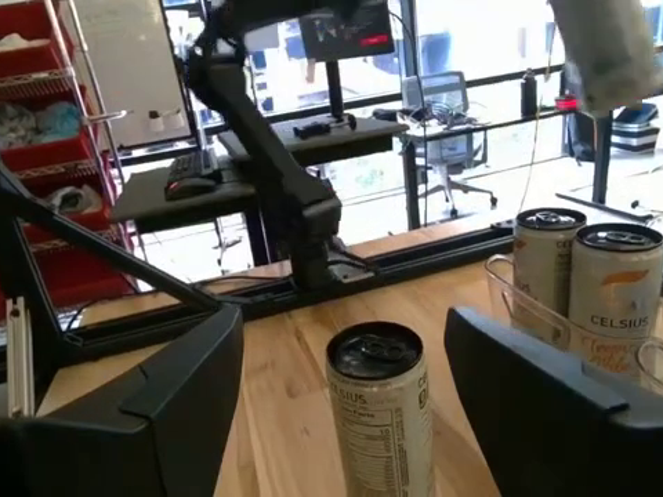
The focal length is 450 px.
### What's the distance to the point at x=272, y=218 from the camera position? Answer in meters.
Close to 0.61m.

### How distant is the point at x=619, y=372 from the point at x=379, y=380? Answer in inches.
Just about 9in.

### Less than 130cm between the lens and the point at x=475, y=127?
No.

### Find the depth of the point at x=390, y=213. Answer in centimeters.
Close to 329cm.

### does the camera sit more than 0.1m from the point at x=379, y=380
Yes.

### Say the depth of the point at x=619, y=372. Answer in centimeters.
35cm from the camera.

